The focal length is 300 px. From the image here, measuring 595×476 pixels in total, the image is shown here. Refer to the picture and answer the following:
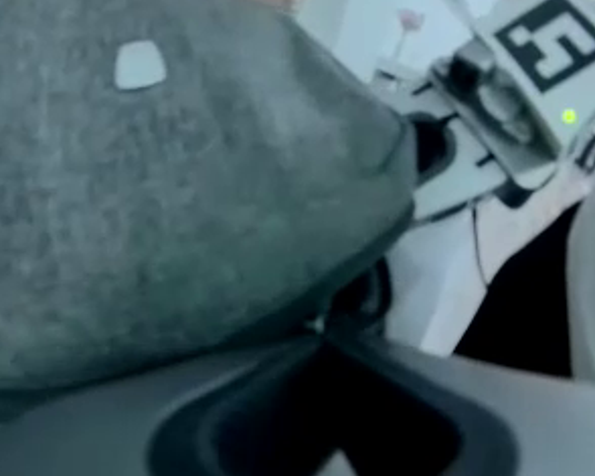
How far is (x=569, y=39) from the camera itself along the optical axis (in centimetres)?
10.4

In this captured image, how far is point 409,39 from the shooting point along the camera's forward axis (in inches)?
58.93

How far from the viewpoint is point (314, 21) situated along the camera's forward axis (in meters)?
0.951

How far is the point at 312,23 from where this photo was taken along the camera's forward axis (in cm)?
96.0

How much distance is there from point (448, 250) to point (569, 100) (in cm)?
17.4

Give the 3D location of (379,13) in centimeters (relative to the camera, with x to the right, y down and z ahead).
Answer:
(34.0, -93.3, 103.0)

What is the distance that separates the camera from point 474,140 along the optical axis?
157 millimetres

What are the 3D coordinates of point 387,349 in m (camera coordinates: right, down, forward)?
(0.030, 0.038, 0.100)

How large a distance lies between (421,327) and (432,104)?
14.8 cm

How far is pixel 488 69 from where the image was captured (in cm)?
13.3

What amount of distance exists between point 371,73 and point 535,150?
4.557ft

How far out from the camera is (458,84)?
15.7cm

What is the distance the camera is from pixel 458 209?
16.1 cm

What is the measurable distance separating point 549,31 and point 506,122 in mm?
58

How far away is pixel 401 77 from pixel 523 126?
1625 mm

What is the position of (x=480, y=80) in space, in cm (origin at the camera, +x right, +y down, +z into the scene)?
(10.4, -8.7, 14.0)

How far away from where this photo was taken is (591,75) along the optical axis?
0.101m
